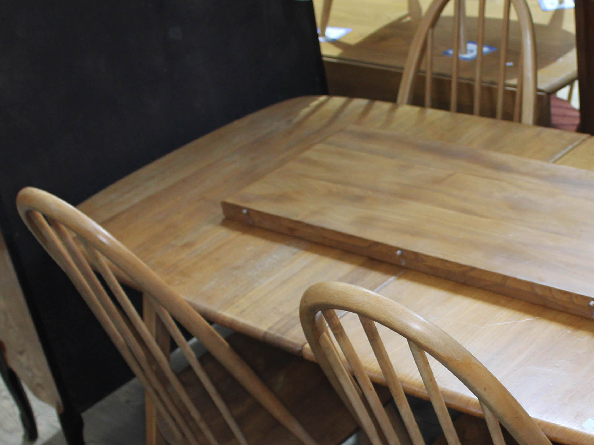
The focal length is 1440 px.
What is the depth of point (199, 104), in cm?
294.2
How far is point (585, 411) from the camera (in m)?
1.91
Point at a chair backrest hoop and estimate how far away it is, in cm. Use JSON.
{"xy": [473, 379], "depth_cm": 180.8}
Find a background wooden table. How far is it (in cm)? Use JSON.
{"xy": [400, 21], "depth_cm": 381.9}
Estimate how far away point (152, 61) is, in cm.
279.8
